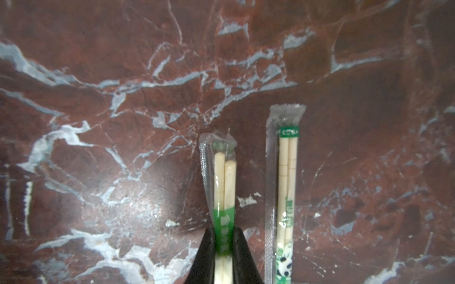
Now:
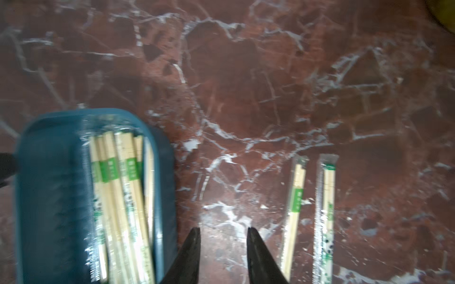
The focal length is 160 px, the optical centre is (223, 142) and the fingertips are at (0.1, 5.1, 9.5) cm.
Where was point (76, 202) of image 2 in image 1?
out of view
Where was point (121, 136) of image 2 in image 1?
out of view
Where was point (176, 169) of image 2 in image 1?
out of view
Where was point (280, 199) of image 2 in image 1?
[200, 204]
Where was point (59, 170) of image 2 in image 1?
out of view
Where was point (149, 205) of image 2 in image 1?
out of view
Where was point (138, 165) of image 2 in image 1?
out of view
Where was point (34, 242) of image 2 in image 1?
out of view
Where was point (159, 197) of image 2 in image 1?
out of view
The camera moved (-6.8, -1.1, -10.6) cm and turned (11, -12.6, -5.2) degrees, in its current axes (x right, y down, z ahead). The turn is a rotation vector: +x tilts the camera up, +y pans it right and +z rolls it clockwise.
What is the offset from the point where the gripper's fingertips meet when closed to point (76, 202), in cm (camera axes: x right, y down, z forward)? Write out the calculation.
In image 1: out of view, so can't triangulate
Depth: about 22.3 cm
Right of the camera: about -20.5 cm
Down from the camera: about 7.8 cm
Offset = (right, down, depth) - fingertips = (-20.5, 7.8, 22.3) - (0.1, 5.1, 9.5) = (-20.6, 2.7, 12.8) cm
Would the fingertips close on that exact spot? no
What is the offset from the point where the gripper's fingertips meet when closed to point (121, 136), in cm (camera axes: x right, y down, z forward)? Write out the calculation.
In image 1: out of view, so can't triangulate
Depth: about 21.1 cm
Right of the camera = (x - centre x) * depth / focal length = (121 - 223) * 21.1 / 160 = -13.5 cm
Down from the camera = (y - centre y) * depth / focal length = (136 - 142) * 21.1 / 160 = -0.8 cm
Offset = (right, down, depth) - fingertips = (-13.5, -0.8, 21.1) - (0.1, 5.1, 9.5) = (-13.6, -5.9, 11.6) cm
Would the fingertips close on that exact spot? no
